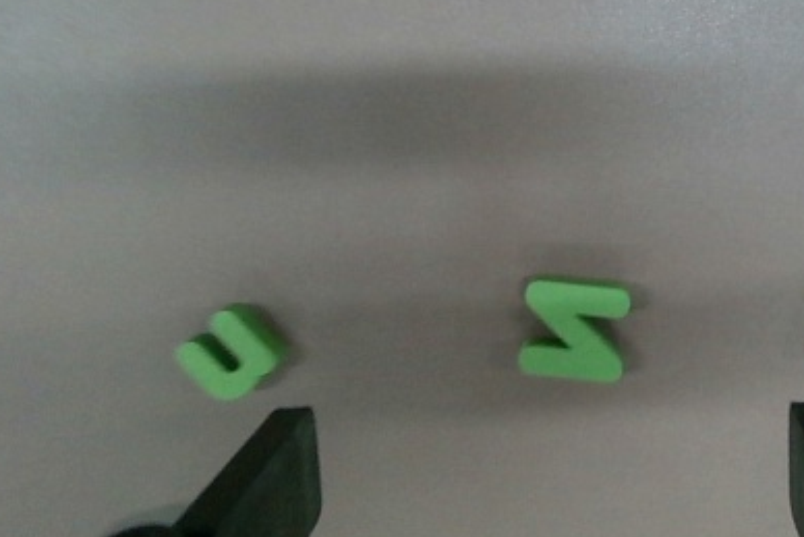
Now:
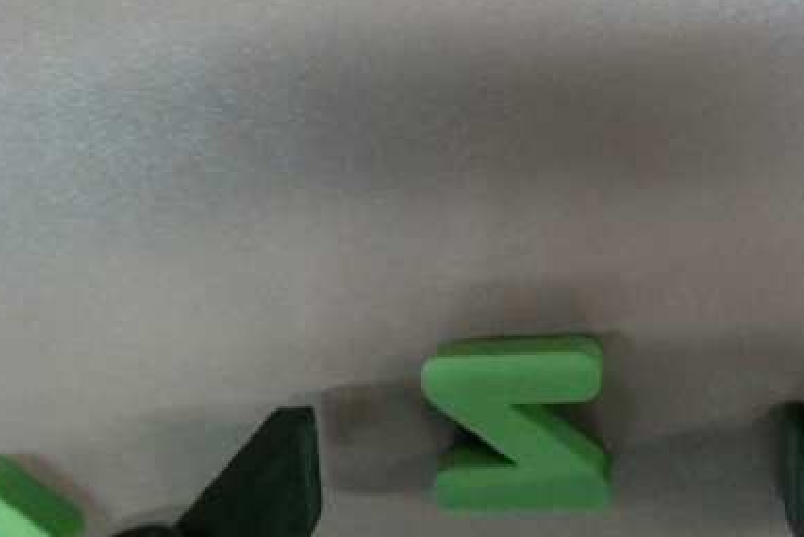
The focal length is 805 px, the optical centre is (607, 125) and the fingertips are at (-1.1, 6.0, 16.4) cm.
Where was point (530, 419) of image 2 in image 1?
[584, 323]
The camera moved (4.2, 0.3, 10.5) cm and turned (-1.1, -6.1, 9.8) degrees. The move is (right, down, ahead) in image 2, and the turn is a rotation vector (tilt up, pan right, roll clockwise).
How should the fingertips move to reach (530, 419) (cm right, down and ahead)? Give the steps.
Same point in image 1: (584, 323)
Lens distortion: small
With the camera's turn undone = (584, 323) rotated by (1.1, 6.1, -9.8) degrees = (702, 301)
Shift in x = 702 − 530 = 172 px
Pixels from centre = 702 − 607 = 95 px
Depth = (focal length × move right − pixels from centre × move ahead) / shift = (805 × 4.2 − 95 × 10.5) / 172 = (3381 − 997.5) / 172 = 2383.5 / 172 = 13.9 cm
Right of the camera = (x − centre x) × depth / focal length = (530 − 607) × 13.9 / 805 = -1.3 cm
Down from the camera = (y − centre y) × depth / focal length = (419 − 125) × 13.9 / 805 = 5.1 cm
Offset = (right, down, depth) − fingertips = (-1.3, 5.1, 13.9) − (-1.1, 6.0, 16.4) = (-0.2, -0.9, -2.5) cm
Would the fingertips close on that exact spot? maybe
